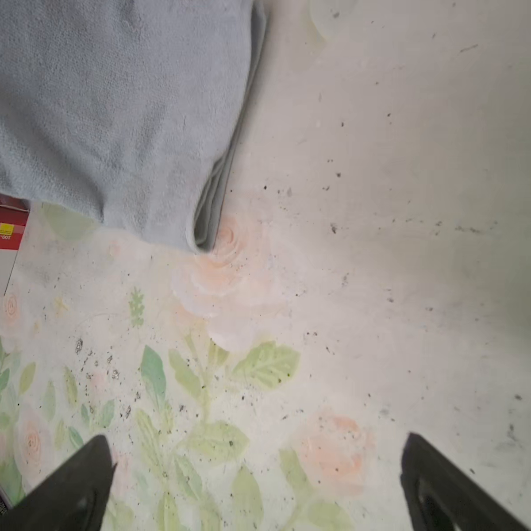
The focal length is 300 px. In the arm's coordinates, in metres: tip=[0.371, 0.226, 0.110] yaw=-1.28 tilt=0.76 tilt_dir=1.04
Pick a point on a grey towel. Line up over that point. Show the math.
Grey towel: pixel (46, 105)
Going straight down, the gripper lands at: (343, 381)
Error right in the picture ≈ -0.209 m
Error up in the picture ≈ 0.192 m
Picture right, in the arm's axes = (cos(yaw), sin(yaw)) = (cos(-1.28), sin(-1.28)) = (0.287, -0.958)
Picture up, in the arm's axes = (-sin(yaw), cos(yaw)) = (0.958, 0.287)
Move = error right × picture right + error up × picture up = -0.209 × (0.287, -0.958) + 0.192 × (0.958, 0.287) = (0.124, 0.255) m
Goal = tip + move = (0.371, 0.226) + (0.124, 0.255) = (0.495, 0.481) m
Distance to move = √(0.124² + 0.255²) = 0.284 m
Lined up before moving (within 0.02 m)? 0.284 ≥ 0.02, so no
